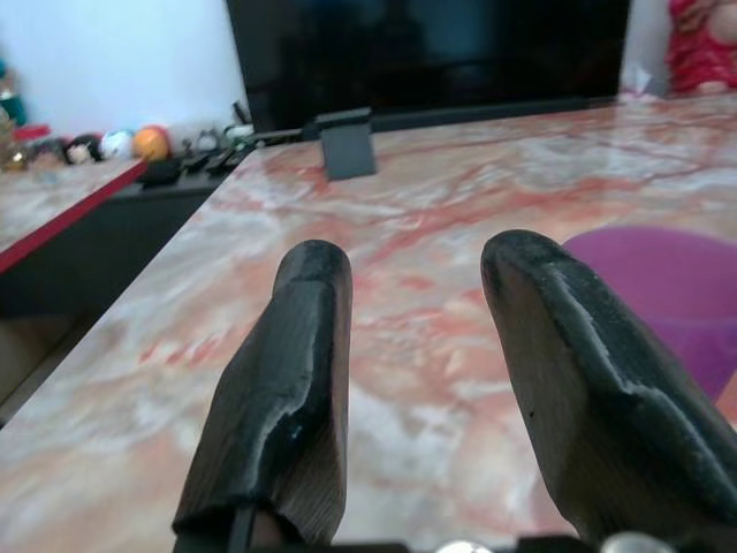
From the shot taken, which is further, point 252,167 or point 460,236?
point 252,167

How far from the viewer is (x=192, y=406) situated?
272 millimetres

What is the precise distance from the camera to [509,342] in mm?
94

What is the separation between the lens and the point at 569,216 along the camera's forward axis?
432 millimetres

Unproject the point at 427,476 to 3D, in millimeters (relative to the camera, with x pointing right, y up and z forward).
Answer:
(27, -92, 211)

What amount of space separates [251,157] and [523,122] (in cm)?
46.3

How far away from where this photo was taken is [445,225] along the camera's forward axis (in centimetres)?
45.1

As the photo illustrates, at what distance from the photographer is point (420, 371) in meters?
0.272

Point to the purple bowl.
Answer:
[655, 289]

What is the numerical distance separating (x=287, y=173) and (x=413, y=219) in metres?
0.277

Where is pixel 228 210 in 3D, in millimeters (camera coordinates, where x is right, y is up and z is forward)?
(-169, 76, 567)

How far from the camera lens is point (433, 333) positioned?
30.3 cm

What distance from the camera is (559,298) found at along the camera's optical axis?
2.70 inches

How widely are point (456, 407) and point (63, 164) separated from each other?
1681 millimetres

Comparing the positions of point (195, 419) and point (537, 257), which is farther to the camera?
point (195, 419)

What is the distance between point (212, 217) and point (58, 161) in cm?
127.3

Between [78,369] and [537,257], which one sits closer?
[537,257]

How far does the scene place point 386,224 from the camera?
472 mm
